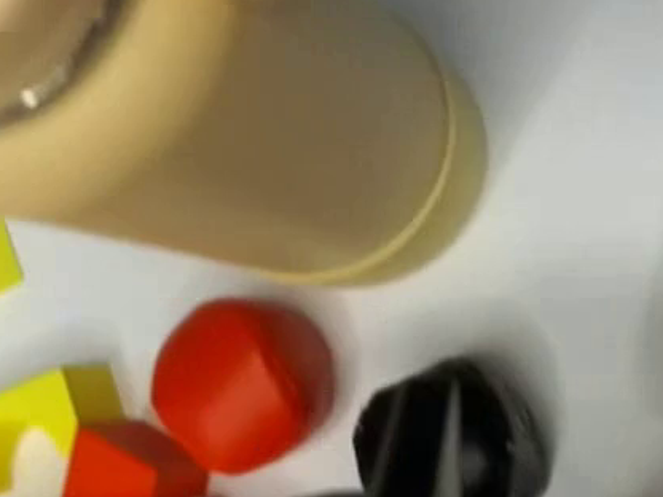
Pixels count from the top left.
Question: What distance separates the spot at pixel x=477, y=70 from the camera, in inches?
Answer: 15.8

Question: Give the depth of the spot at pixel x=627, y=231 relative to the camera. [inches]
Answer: 14.9

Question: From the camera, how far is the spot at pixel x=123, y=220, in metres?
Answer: 0.242

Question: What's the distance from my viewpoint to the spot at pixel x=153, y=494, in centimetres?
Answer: 38.2

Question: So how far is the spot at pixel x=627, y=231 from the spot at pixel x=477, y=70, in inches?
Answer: 3.0

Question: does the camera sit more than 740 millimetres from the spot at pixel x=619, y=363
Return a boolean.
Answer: false

